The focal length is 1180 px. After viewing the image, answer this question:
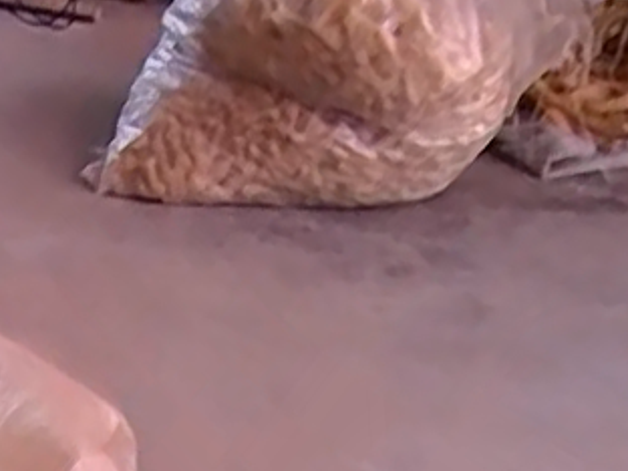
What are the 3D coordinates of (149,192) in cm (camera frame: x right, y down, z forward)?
(-19.7, -5.2, 141.3)

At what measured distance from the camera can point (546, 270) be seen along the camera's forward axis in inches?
51.31

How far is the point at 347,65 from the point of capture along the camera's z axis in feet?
4.38

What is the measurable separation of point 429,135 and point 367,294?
0.25 meters

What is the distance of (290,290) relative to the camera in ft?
4.03

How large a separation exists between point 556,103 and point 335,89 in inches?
20.97

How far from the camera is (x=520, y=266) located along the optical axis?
4.351ft

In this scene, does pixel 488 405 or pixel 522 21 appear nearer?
pixel 488 405

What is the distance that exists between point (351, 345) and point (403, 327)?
2.74 inches

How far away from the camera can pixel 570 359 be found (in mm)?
1130

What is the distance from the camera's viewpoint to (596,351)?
3.792 ft

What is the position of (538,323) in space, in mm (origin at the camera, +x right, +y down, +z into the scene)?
(222, 87, 1189)

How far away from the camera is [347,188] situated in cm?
143.3

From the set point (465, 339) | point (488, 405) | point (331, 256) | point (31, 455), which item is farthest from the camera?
point (331, 256)

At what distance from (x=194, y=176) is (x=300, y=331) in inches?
13.45

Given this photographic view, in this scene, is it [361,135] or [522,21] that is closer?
[361,135]

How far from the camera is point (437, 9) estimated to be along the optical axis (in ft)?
4.39

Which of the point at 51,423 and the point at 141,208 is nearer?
the point at 51,423

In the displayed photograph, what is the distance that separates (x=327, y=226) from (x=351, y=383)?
40.0 centimetres

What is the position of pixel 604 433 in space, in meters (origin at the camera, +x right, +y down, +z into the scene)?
(0.246, 0.168, 1.020)

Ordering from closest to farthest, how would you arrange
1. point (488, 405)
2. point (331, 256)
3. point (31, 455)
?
point (31, 455)
point (488, 405)
point (331, 256)

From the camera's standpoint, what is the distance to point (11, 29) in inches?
83.93

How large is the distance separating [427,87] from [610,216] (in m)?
0.30
